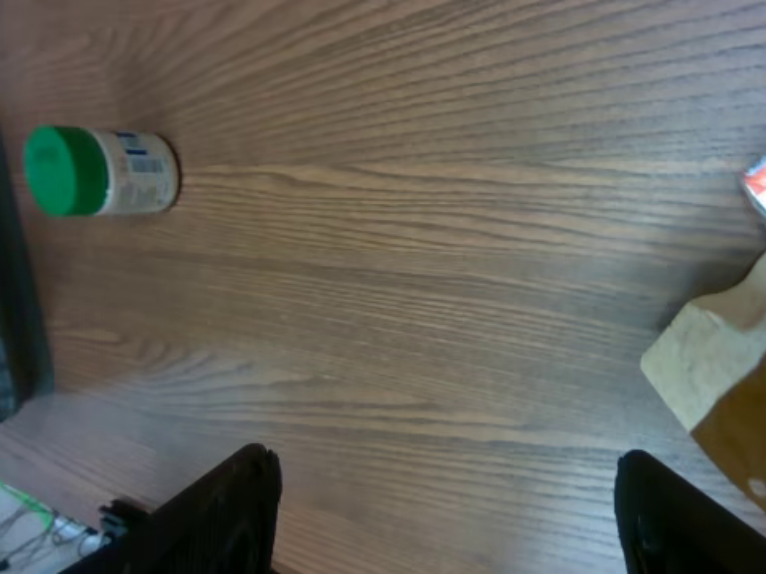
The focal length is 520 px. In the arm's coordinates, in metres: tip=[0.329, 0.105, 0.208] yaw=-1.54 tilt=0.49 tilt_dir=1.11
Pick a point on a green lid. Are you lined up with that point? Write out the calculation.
Green lid: pixel (64, 158)
Spot straight below the gripper: (628, 278)
Offset right in the image ≈ -0.379 m
Offset up in the image ≈ 0.067 m
Image right, in the arm's axes = (cos(yaw), sin(yaw)) = (cos(-1.54), sin(-1.54)) = (0.031, -1.000)
Image up, in the arm's axes = (-sin(yaw), cos(yaw)) = (1.000, 0.031)
Move = offset right · image right + offset up · image up = -0.379 · (0.031, -1.000) + 0.067 · (1.000, 0.031) = (0.055, 0.381) m
Target = tip + move = (0.329, 0.105) + (0.055, 0.381) = (0.384, 0.486) m
Distance to move = √(0.055² + 0.381²) = 0.385 m
Lined up (within 0.02 m)? 0.385 ≥ 0.02, so no
